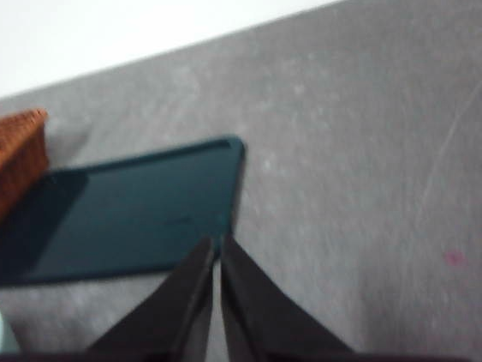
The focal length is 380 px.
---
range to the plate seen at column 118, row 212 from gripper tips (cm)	26
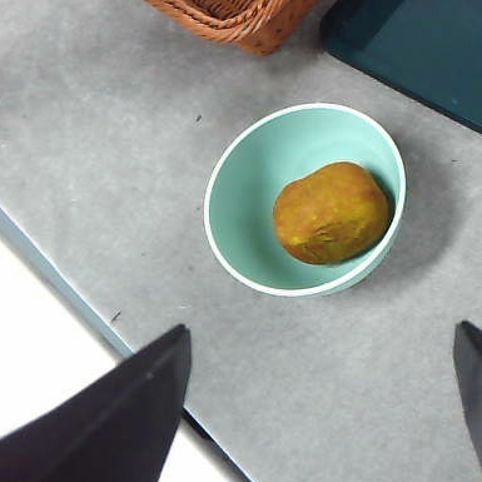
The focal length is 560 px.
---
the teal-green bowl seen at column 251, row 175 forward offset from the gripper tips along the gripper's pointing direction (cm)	25
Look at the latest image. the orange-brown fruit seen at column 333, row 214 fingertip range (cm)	20
